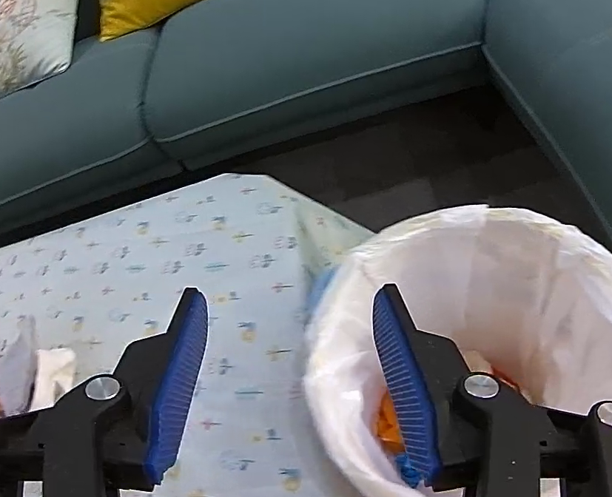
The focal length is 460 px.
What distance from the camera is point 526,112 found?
0.648 metres

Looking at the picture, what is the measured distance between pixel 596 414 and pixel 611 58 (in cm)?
64.3

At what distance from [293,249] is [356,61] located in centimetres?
49.4

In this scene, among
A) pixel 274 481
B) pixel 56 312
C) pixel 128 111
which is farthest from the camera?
pixel 128 111

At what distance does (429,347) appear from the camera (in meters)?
0.100

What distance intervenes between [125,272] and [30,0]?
988 millimetres

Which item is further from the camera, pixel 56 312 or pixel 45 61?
pixel 45 61

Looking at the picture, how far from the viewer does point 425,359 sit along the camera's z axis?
9.6 centimetres

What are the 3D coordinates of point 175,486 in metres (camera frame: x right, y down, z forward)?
(-0.098, 0.190, 0.316)

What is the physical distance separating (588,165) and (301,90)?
50.9 centimetres

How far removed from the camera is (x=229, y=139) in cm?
85.5

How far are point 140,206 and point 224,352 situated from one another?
23.6 centimetres

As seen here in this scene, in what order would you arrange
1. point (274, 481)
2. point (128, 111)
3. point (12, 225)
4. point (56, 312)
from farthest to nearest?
point (12, 225), point (128, 111), point (56, 312), point (274, 481)

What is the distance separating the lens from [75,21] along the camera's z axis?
99.6 centimetres

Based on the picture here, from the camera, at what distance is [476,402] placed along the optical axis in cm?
8.0

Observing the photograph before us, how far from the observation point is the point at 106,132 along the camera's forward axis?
0.832 metres

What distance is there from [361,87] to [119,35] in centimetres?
67.0

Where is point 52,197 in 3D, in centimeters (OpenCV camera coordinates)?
(-55.2, -9.7, 89.2)

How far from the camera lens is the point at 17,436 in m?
0.073

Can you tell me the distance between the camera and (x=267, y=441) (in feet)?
1.066

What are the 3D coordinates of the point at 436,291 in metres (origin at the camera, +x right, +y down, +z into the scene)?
(0.125, 0.043, 0.429)

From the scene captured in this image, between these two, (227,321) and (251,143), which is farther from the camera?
(251,143)

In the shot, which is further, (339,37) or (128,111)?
(128,111)
